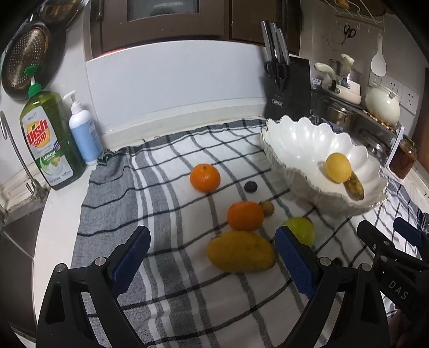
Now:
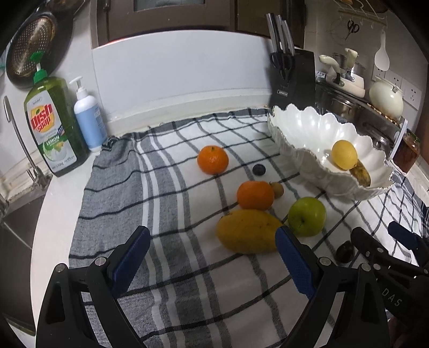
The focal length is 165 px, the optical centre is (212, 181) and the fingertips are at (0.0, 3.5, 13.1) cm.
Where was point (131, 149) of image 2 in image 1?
[126, 165]
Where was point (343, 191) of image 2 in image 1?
[333, 209]
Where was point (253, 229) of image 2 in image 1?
[241, 251]
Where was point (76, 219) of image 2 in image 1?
[75, 235]
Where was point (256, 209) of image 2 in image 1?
[245, 231]
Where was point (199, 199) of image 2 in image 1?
[192, 217]
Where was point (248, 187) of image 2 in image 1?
[238, 209]
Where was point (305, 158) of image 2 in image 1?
[296, 178]
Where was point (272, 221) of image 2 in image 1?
[260, 242]
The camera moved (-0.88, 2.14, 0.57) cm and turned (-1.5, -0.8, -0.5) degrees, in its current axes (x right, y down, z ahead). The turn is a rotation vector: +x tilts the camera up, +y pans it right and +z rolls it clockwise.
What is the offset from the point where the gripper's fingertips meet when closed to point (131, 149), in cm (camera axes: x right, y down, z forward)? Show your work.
Match in image 1: (126, 165)
Lens distortion: too large to triangulate
Depth by eye ≈ 29.1 cm
Right of the camera ≈ -15.8 cm
Down from the camera ≈ -6.3 cm
Offset = (right, down, depth) − fingertips = (-15.8, -6.3, 29.1) − (0.0, 3.5, 13.1) = (-15.8, -9.8, 16.0) cm
Between the fingers? no
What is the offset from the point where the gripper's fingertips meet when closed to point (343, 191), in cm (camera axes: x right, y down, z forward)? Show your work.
Match in image 1: (333, 209)
Lens distortion: too large to triangulate
Depth by eye ≈ 17.3 cm
Right of the camera ≈ 17.7 cm
Down from the camera ≈ 1.3 cm
Offset = (right, down, depth) − fingertips = (17.7, 1.3, 17.3) − (0.0, 3.5, 13.1) = (17.7, -2.2, 4.2) cm
Between the fingers? no
